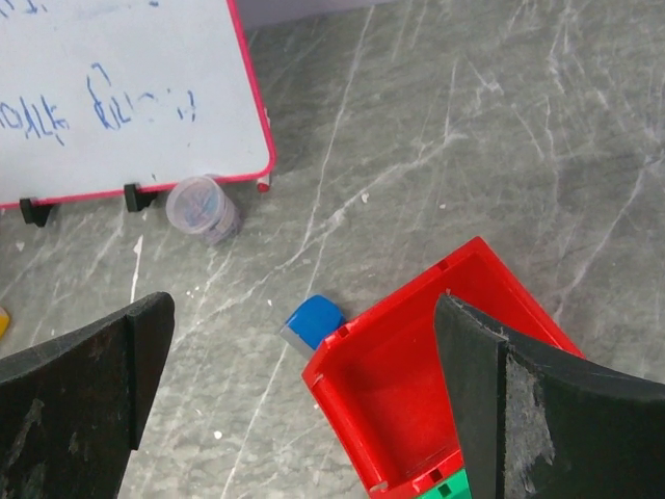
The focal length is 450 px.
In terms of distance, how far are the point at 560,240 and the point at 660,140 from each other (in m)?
0.128

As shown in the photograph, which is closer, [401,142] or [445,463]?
[445,463]

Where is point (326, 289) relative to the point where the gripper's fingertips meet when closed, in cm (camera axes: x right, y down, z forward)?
(0.4, 2.0, 28.5)

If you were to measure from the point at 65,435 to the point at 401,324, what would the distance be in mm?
321

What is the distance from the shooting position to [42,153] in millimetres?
489

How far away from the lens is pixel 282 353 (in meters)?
0.425

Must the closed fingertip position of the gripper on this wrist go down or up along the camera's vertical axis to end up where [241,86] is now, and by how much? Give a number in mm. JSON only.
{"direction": "up", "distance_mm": 165}

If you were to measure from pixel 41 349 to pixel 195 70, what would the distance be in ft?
1.203

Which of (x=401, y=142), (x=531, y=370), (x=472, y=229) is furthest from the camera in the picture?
(x=401, y=142)

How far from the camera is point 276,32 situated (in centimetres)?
56.0

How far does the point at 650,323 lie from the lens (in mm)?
360

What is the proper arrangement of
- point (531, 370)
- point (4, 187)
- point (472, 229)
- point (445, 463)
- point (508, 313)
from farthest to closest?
1. point (4, 187)
2. point (472, 229)
3. point (508, 313)
4. point (445, 463)
5. point (531, 370)

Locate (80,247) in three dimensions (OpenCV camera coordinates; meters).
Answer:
(-0.300, -0.002, 0.526)

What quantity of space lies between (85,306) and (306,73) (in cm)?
36.7

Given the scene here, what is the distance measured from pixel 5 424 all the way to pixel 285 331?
0.345 m

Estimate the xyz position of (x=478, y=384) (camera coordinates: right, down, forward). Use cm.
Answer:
(3.4, 3.2, 10.7)

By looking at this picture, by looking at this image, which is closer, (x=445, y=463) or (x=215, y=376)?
(x=445, y=463)

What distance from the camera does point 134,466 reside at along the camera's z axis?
1.390ft

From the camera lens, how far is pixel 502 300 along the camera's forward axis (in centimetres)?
35.2

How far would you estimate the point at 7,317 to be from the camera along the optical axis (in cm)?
51.2

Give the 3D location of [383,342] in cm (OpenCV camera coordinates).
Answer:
(4.5, 8.2, 40.1)

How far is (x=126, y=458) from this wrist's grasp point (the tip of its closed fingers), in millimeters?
66

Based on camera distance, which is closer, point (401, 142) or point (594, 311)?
point (594, 311)

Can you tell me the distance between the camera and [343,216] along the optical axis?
45.5 cm

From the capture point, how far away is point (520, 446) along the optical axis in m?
0.086

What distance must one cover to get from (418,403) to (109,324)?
1.054 feet

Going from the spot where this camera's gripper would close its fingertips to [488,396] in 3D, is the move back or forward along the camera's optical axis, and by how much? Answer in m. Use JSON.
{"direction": "back", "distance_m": 0.047}
